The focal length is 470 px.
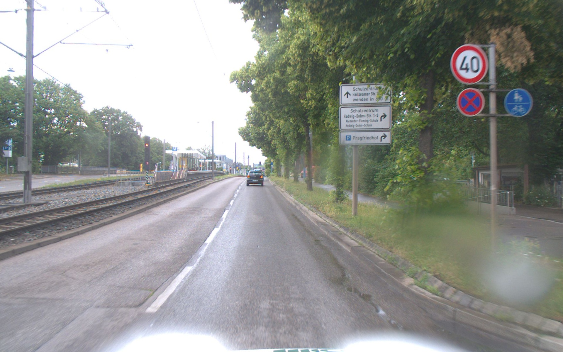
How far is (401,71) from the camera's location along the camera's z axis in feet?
35.8

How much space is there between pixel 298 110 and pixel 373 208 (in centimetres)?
1594

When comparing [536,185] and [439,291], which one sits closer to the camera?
[439,291]

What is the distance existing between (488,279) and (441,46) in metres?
5.23

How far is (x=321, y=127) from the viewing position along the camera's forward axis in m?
34.4

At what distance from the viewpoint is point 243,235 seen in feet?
41.2

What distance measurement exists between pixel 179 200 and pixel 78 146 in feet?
192

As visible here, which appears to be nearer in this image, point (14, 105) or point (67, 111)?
point (14, 105)

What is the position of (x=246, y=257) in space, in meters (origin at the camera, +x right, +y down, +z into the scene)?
(-0.78, 1.58, 9.33)

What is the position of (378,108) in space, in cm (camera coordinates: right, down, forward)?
(301, -201, 1552)

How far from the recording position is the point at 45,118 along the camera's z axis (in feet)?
229

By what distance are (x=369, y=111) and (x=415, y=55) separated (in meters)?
5.79

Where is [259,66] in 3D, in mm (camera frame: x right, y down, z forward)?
(-1155, -4395, 20407)

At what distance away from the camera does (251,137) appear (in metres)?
72.9

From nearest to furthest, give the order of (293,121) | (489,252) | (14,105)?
(489,252) < (293,121) < (14,105)

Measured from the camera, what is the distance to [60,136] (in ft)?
236

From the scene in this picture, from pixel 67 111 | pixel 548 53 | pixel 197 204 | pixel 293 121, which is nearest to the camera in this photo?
pixel 548 53

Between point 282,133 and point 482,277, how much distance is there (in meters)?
45.4

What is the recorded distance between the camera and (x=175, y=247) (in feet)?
33.1

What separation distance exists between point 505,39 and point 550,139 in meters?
24.9

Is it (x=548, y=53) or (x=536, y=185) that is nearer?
(x=548, y=53)

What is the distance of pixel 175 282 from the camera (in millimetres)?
6875

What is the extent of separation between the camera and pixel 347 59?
12995 mm
